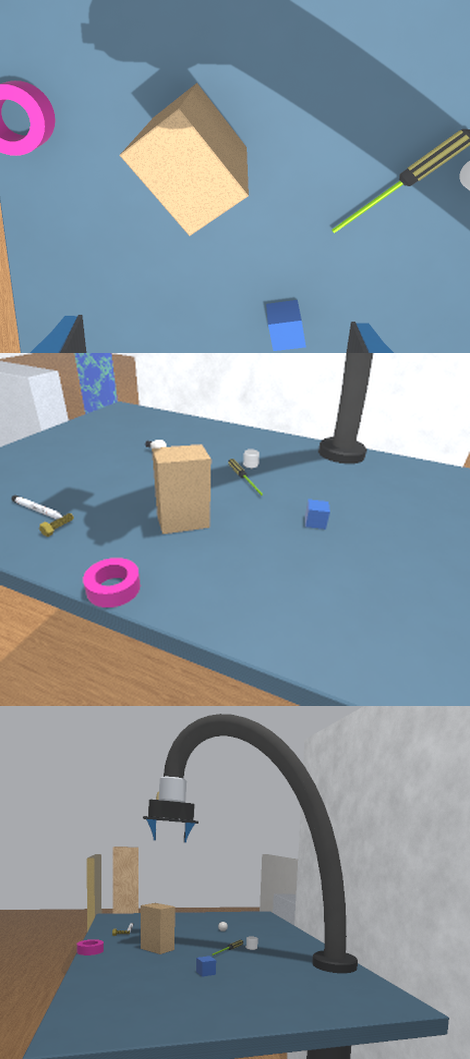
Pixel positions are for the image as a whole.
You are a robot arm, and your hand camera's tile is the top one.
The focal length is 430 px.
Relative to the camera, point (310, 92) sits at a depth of 32cm.
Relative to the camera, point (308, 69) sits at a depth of 32cm.
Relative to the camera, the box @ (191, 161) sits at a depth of 24cm.
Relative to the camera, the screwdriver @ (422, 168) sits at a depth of 33cm.
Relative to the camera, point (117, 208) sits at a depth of 36cm.
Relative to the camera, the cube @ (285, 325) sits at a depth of 36cm.
